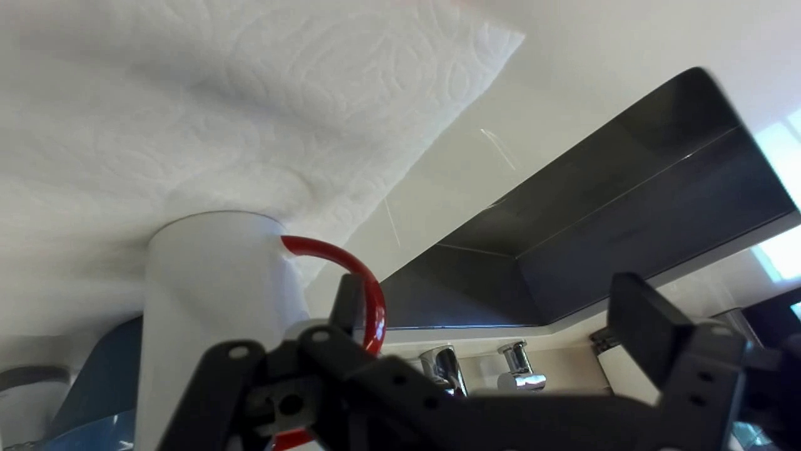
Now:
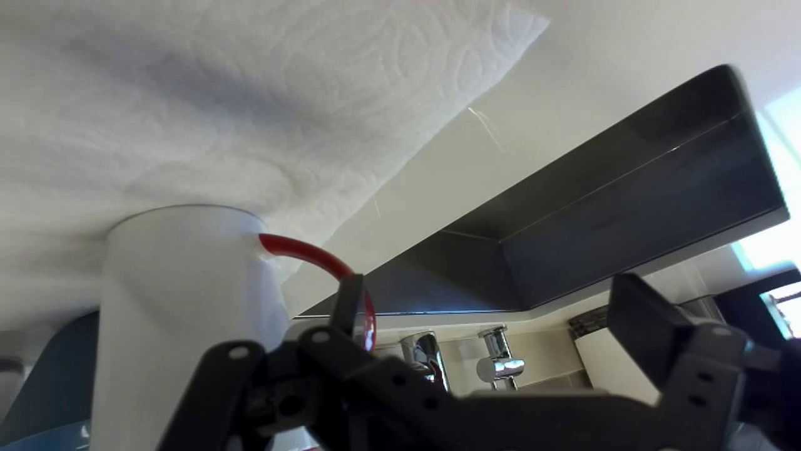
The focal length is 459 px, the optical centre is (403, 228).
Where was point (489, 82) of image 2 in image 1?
[478, 91]
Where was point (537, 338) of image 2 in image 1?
[559, 355]
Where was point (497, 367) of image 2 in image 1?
[518, 382]
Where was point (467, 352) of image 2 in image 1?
[488, 369]
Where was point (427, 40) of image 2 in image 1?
[418, 56]
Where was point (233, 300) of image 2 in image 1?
[260, 291]
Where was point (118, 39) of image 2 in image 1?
[167, 65]
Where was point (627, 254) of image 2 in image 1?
[644, 265]
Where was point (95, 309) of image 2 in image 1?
[138, 314]
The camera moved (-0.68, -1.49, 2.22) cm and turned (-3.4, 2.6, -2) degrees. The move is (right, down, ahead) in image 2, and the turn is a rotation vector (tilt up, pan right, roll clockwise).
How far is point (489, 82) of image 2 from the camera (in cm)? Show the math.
Same point in image 1: (478, 91)
Lens distortion: small
Corrected for the turn = (478, 91) rotated by (3.4, -2.6, 2) degrees = (463, 64)
Parallax in x = 463 - 489 = -26 px
Pixels from centre = 463 - 403 = 60 px
Depth = (focal length * move right - pixels from centre * move ahead) / parallax = (459 * (-0.68) - 60 * 2.22) / (-26) = (-312.12 - 133.2) / (-26) = -445.32 / (-26) = 17.1 cm
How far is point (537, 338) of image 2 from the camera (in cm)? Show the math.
Same point in image 1: (559, 355)
Lens distortion: small
Corrected for the turn = (559, 355) rotated by (3.4, -2.6, 2) degrees = (530, 329)
Parallax in y = 329 - 338 = -9 px, too small to triangulate
Depth ~ 93.6 cm
